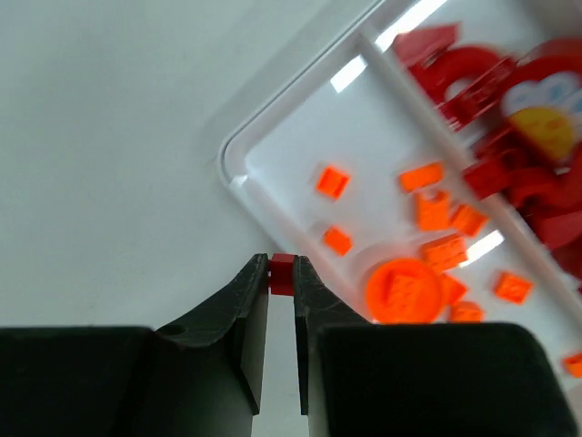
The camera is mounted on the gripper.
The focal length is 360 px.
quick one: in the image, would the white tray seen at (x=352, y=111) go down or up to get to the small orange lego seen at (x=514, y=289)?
down
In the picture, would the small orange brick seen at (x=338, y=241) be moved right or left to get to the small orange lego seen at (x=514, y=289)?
right
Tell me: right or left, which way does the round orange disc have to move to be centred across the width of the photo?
left
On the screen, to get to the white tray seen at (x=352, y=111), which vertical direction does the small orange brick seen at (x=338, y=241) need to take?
up
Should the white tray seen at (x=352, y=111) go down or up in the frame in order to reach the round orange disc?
down
